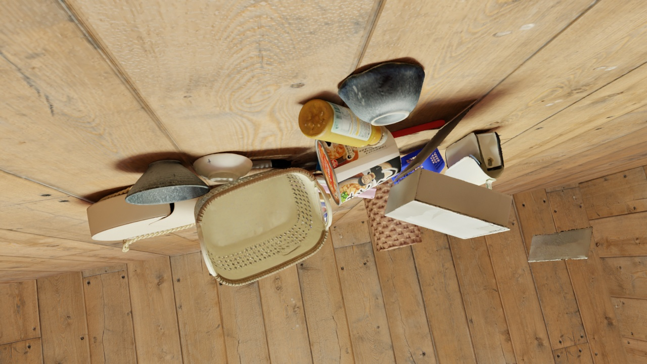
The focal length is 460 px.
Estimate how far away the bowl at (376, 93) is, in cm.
58.5
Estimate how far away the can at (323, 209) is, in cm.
116.5
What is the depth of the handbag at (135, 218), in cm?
98.6
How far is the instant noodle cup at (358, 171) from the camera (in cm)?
81.4
